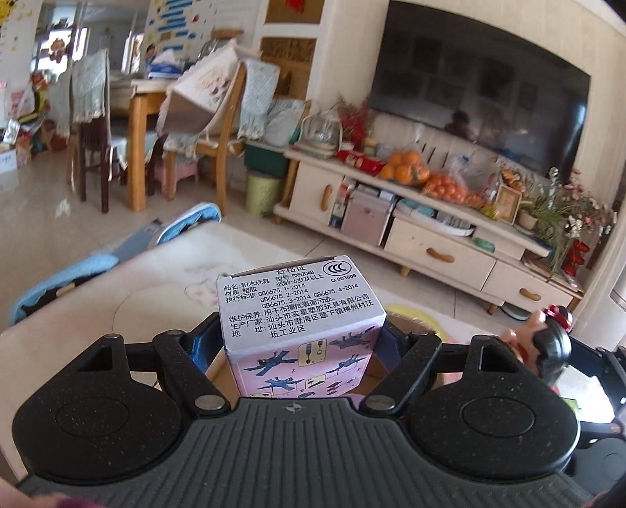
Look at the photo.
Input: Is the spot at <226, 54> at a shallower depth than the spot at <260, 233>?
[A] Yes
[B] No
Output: A
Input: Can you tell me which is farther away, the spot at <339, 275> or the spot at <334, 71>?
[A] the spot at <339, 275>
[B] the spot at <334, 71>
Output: B
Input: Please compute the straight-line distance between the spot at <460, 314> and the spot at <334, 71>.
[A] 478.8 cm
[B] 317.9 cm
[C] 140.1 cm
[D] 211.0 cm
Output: C
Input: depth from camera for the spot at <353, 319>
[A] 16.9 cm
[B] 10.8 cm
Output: B
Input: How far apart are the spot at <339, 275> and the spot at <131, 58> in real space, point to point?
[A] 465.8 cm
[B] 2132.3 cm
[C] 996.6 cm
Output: A
